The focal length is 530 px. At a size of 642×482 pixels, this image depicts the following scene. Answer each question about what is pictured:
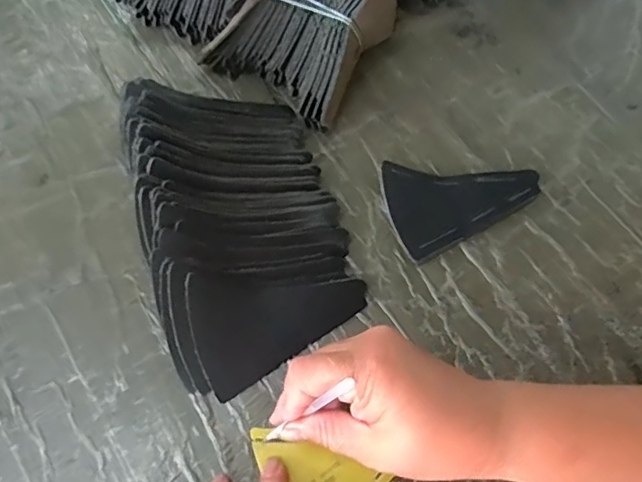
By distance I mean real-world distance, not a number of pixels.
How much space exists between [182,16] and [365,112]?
184 millimetres

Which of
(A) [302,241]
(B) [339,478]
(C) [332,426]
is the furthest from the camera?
(A) [302,241]

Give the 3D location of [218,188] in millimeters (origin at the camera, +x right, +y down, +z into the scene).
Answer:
(-73, -37, 379)

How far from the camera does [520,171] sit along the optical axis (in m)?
0.433

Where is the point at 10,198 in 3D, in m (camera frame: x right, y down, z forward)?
(-0.239, -0.033, 0.412)

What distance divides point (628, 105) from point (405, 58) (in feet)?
0.655

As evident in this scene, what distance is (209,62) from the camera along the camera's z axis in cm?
46.7

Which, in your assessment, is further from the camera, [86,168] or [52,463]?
[86,168]

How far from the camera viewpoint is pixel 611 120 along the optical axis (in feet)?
1.519

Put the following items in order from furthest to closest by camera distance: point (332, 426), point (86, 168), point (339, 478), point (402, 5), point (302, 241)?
point (402, 5)
point (86, 168)
point (302, 241)
point (339, 478)
point (332, 426)

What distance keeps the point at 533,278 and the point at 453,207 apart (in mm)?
79

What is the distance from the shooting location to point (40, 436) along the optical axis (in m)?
0.342

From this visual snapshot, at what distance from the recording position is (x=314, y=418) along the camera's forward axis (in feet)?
0.966

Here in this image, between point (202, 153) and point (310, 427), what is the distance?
20.5 cm

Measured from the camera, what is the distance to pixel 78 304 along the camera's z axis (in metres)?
0.381

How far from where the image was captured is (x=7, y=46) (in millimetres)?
473

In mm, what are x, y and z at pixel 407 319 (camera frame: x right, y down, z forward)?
(62, 56, 382)

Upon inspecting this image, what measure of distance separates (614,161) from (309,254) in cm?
26.9

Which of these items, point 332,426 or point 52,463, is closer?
point 332,426

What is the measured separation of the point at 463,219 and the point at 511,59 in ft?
0.590

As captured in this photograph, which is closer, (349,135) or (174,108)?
(174,108)

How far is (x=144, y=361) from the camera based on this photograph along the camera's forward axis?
36.5 centimetres

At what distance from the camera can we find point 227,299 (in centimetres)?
35.9
